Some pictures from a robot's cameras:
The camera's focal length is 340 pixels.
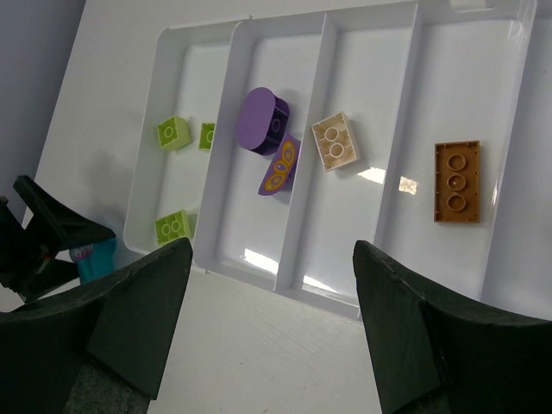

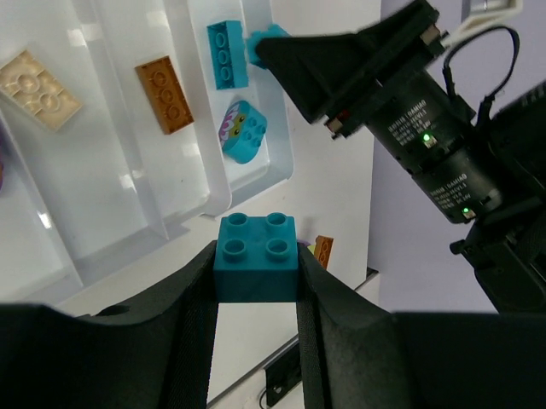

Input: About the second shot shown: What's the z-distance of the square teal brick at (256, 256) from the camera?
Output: Approx. 12.8 cm
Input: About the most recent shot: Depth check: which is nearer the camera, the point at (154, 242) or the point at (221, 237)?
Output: The point at (221, 237)
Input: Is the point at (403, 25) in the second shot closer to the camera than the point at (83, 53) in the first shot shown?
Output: Yes
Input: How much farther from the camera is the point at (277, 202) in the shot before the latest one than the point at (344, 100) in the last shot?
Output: 12.1 cm
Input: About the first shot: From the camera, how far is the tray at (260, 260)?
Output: Approx. 35.6 cm
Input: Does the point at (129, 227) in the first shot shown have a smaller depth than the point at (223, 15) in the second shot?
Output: No
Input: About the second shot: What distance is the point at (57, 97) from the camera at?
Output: Approx. 23.3 cm
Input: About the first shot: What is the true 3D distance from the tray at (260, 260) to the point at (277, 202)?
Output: Approx. 6.3 cm
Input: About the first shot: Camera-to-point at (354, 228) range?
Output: Approx. 31.0 cm
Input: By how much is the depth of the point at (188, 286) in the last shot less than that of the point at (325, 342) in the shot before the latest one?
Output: 22.7 cm
